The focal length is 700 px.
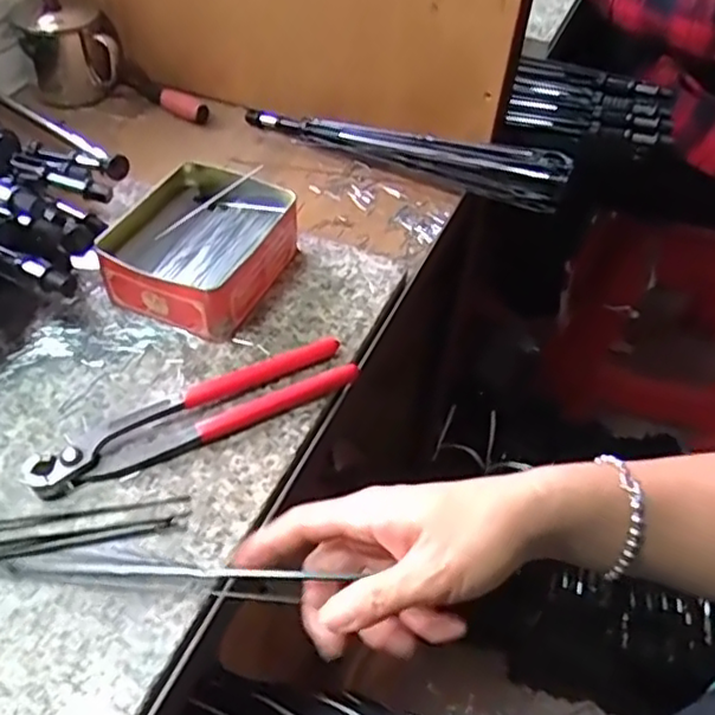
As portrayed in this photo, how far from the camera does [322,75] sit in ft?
2.209

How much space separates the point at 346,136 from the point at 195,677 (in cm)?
46.5

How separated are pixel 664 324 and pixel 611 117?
0.980 metres

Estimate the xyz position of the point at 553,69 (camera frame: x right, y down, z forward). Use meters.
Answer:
(0.195, -0.287, 0.692)

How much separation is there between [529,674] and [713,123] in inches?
33.38

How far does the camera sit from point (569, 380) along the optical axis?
62.35 inches

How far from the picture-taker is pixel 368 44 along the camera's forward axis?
0.620 m

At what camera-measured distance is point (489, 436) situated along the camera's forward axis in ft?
3.687

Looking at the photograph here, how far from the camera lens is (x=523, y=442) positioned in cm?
113.0

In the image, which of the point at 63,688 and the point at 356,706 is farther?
the point at 356,706

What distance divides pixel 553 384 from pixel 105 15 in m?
1.219

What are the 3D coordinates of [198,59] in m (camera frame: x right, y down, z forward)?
(-0.163, -0.304, 0.709)

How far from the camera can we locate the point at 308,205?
0.610m

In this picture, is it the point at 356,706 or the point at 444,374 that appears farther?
the point at 444,374

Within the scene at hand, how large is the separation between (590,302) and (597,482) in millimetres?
1173

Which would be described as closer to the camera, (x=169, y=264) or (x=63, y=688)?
(x=63, y=688)

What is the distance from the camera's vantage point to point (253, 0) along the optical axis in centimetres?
63.6

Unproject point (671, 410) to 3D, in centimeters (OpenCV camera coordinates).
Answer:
(70.1, 11.8, 155.1)

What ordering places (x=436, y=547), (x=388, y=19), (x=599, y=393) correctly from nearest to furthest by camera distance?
1. (x=436, y=547)
2. (x=388, y=19)
3. (x=599, y=393)

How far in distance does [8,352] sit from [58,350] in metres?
0.032

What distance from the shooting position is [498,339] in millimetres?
1561

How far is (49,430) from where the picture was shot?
16.40 inches

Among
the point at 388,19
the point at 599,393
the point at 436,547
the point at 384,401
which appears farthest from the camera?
the point at 599,393
